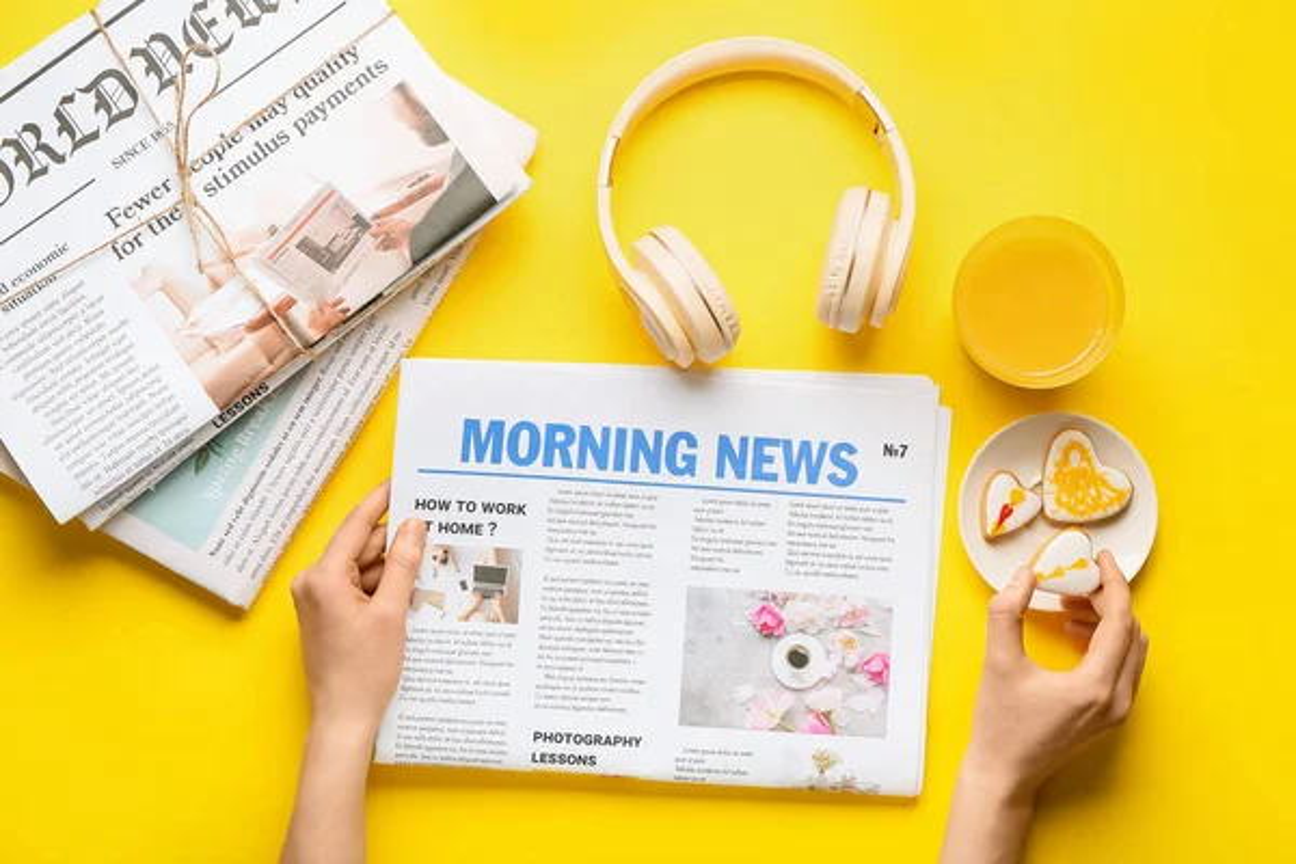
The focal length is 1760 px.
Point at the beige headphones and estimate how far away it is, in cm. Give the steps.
Pixel: (685, 271)
Edge pixels: (629, 297), (893, 128)
Span in pixels = sqrt((893 - 629)**2 + (297 - 128)**2) = 313 px
True span ~ 16.7 cm
Depth = focal length * true span / span in pixels = 1760 * 16.7 / 313 = 93.9 cm
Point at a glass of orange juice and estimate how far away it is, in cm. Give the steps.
Pixel: (1040, 303)
Edge pixels: (990, 372), (1087, 232)
Span in pixels = sqrt((1087 - 990)**2 + (372 - 232)**2) = 170 px
True span ~ 9.4 cm
Depth = focal length * true span / span in pixels = 1760 * 9.4 / 170 = 97.3 cm
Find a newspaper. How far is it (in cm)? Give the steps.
Pixel: (670, 573)
Edge pixels: (394, 525), (934, 590)
Span in pixels = sqrt((934 - 394)**2 + (590 - 525)**2) = 544 px
True span ~ 30.7 cm
Depth = focal length * true span / span in pixels = 1760 * 30.7 / 544 = 99.3 cm
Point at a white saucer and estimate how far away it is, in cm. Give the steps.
Pixel: (1027, 467)
Edge pixels: (960, 506), (1154, 493)
Span in pixels = sqrt((1154 - 960)**2 + (506 - 493)**2) = 194 px
True span ~ 10.9 cm
Depth = focal length * true span / span in pixels = 1760 * 10.9 / 194 = 98.9 cm
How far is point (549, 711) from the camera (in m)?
0.991
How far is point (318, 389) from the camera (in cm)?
100.2
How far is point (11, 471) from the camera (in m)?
0.991
